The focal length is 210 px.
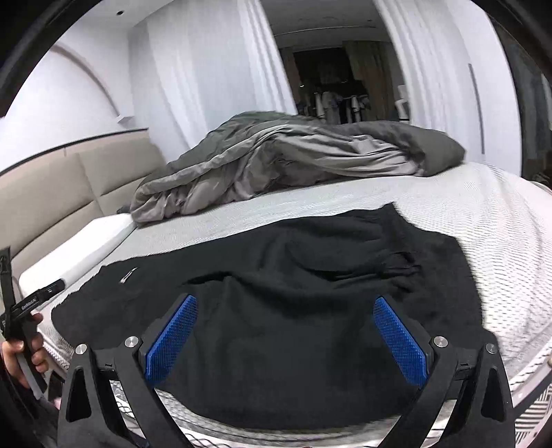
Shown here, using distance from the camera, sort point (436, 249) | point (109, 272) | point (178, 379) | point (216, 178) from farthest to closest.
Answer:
point (216, 178) > point (109, 272) > point (436, 249) > point (178, 379)

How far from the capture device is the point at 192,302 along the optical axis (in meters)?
0.104

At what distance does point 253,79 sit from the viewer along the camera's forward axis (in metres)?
1.383

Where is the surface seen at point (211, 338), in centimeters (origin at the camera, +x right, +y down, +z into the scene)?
(-7.6, 10.9, 19.5)

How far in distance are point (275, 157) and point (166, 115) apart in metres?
1.548

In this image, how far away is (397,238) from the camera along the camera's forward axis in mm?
300

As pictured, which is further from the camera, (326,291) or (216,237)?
(216,237)

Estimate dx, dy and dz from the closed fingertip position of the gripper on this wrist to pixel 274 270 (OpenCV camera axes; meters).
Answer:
(-0.016, 0.018, 0.189)

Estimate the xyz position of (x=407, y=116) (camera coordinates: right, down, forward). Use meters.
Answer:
(1.221, -1.166, 1.601)

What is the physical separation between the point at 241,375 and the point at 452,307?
0.206 m

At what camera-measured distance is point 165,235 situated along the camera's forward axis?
0.658 meters

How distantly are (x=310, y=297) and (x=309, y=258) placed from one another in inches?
4.81

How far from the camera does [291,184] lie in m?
0.820

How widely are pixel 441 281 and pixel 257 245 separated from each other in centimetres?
32.5

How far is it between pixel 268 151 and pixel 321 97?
106.17 inches

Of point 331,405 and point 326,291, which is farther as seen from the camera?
point 326,291

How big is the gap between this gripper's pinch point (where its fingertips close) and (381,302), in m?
0.058

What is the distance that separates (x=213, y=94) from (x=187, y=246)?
5.334ft

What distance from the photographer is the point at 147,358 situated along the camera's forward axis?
2.22 inches

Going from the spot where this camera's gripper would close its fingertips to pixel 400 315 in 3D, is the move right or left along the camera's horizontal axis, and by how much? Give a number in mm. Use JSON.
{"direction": "right", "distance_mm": 54}

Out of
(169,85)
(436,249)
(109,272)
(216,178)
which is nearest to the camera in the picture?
(436,249)

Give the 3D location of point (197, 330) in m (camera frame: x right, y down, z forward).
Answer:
(-0.098, 0.108, 0.208)

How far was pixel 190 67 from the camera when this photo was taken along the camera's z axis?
1314mm

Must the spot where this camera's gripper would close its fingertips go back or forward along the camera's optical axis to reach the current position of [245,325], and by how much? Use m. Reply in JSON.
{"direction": "forward", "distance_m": 0.074}

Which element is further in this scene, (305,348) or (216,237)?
(216,237)

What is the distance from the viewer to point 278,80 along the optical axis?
4.537 feet

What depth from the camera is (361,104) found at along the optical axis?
2.680m
